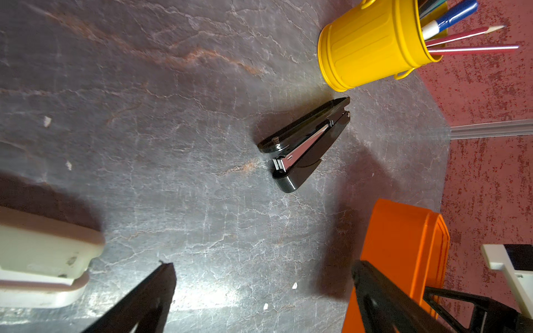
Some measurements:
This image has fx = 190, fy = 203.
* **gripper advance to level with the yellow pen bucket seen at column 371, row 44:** 18.3 centimeters
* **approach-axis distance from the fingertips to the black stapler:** 13.4 centimeters
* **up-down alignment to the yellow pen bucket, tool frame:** up: 10.7 centimeters
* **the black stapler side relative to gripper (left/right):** right
